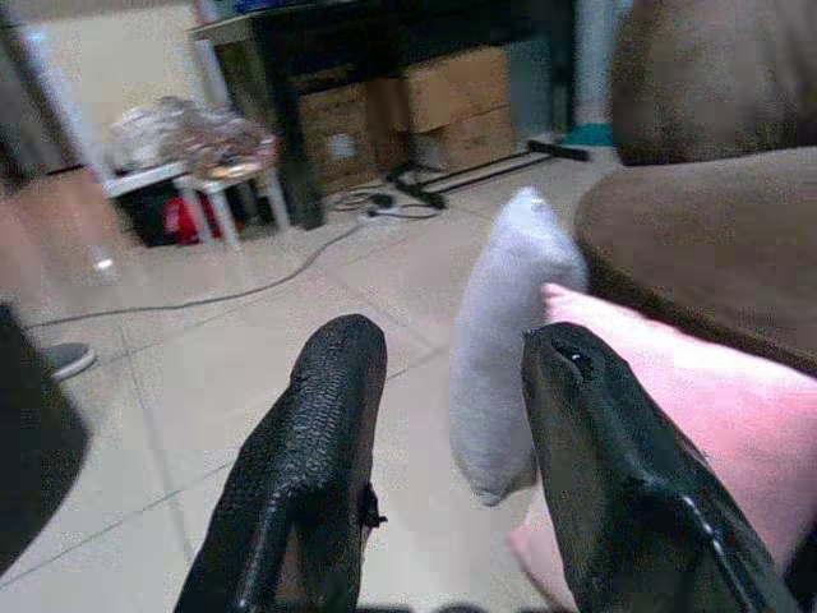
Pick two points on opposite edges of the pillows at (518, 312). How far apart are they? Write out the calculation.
Physical span: about 44.0 cm
Edges: (470, 487), (548, 204)
Span in pixels = sqrt((548 - 470)^2 + (487 - 204)^2) = 294 px
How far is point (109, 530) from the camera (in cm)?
85.0
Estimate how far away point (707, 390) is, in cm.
41.1
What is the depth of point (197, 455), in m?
0.96
